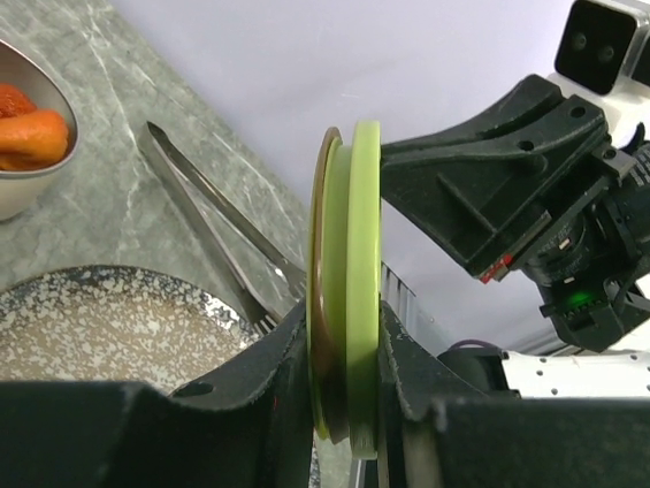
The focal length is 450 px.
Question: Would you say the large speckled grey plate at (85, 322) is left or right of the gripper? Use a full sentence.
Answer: Measured against the claw, the large speckled grey plate at (85, 322) lies left.

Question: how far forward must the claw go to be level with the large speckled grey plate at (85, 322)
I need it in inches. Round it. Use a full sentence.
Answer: Along the tool axis, the large speckled grey plate at (85, 322) sits beyond the tool tip by 3 in.

